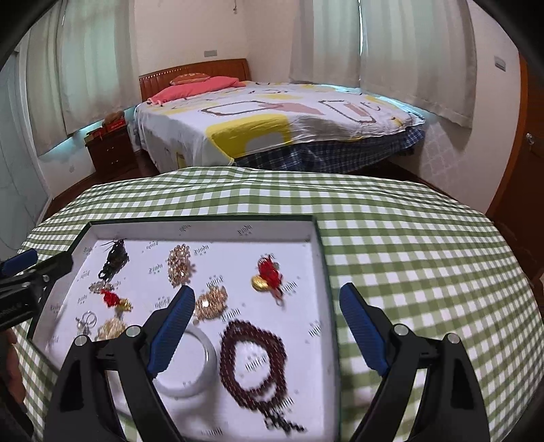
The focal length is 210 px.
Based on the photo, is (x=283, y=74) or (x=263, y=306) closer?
(x=263, y=306)

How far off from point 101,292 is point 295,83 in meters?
2.166

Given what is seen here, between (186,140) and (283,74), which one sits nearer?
(186,140)

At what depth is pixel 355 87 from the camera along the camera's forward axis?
123.7cm

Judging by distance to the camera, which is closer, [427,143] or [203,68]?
[427,143]

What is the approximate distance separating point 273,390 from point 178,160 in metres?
0.674

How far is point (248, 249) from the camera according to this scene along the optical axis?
0.230m

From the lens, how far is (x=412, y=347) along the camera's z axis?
5.8 centimetres

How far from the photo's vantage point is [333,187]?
342 mm

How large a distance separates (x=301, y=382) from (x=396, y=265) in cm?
16.4

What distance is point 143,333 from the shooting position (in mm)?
68

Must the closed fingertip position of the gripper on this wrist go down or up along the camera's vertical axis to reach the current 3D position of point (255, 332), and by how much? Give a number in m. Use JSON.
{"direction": "down", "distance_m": 0.043}

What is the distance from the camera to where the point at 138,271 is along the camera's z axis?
21.1cm

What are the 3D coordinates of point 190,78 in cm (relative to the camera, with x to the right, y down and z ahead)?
(-75.0, -153.3, 154.7)

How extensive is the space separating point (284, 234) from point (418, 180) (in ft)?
5.060

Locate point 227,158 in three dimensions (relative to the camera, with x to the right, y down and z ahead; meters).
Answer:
(-0.083, -0.159, 0.423)

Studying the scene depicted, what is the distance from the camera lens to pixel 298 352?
14.7 centimetres

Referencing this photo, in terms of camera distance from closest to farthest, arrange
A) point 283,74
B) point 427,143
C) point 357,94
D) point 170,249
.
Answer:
point 170,249 < point 427,143 < point 357,94 < point 283,74

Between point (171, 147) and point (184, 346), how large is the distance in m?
0.664

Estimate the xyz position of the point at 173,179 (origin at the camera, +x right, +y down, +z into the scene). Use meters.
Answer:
(-0.186, -0.107, 0.380)

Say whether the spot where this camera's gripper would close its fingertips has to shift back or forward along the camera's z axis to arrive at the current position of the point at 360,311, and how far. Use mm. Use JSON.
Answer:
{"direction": "back", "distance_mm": 42}

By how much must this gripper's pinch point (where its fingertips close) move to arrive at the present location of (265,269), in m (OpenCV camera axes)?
(-0.002, -0.002, 0.071)

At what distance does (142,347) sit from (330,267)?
0.618 feet

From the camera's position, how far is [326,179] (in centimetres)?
37.7

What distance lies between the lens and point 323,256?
177 mm

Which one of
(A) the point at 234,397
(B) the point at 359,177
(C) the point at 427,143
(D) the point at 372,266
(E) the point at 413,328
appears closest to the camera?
(A) the point at 234,397

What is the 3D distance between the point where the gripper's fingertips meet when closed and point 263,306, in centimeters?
5.9
